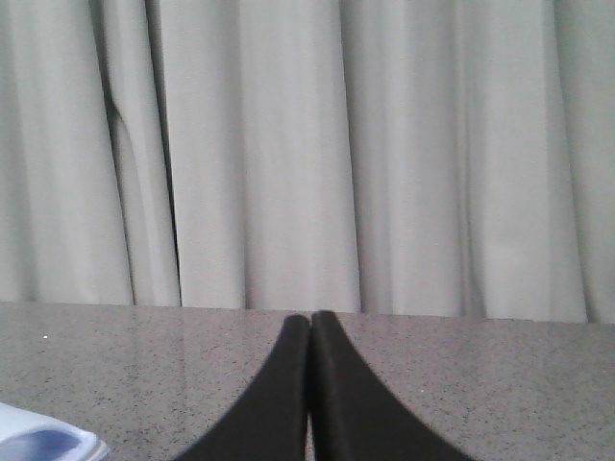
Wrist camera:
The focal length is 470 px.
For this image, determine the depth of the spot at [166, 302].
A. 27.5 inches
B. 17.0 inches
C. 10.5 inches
A. 27.5 inches
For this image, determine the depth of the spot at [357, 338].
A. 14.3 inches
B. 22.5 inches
B. 22.5 inches
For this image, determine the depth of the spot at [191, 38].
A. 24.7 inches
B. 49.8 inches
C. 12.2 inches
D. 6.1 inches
A. 24.7 inches
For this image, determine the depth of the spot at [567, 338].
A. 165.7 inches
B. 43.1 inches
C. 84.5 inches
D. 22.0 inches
D. 22.0 inches
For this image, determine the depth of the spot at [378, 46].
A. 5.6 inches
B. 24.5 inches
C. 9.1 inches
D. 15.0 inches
B. 24.5 inches
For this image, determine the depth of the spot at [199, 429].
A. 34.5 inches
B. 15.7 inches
B. 15.7 inches
